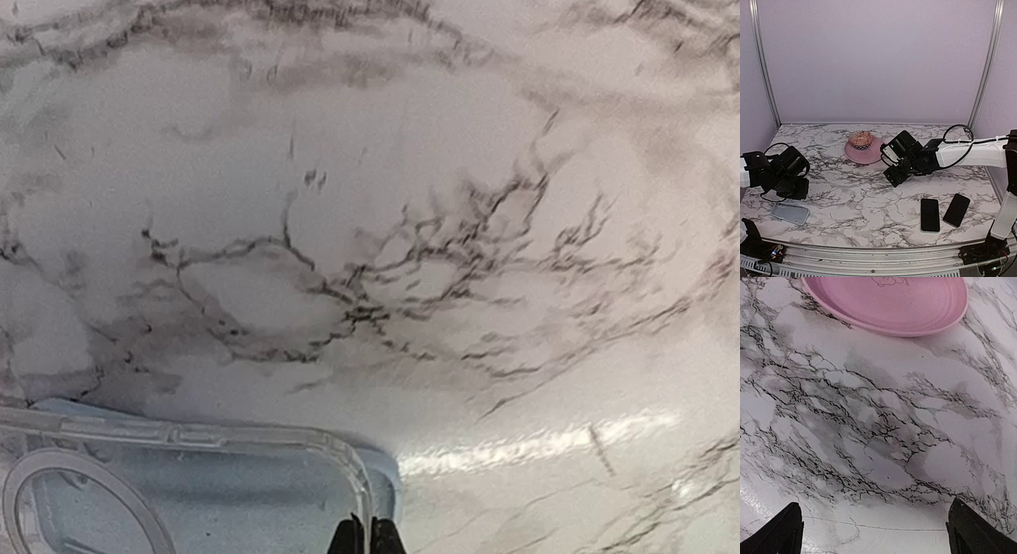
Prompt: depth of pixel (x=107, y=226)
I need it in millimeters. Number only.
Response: 151

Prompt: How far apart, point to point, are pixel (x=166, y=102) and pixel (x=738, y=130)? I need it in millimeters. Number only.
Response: 249

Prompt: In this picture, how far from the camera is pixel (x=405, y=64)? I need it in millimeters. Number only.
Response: 155

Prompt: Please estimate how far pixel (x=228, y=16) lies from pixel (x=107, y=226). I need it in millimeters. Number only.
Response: 93

